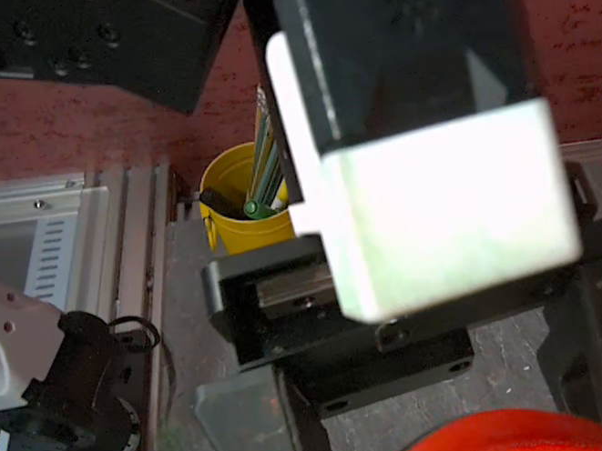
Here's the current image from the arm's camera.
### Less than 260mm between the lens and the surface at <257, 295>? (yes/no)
yes

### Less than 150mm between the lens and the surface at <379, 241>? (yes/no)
yes

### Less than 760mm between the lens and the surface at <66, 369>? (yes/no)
yes

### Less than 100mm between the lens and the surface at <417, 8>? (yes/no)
yes

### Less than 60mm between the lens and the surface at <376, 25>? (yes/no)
no

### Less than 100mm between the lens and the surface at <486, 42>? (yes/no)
yes

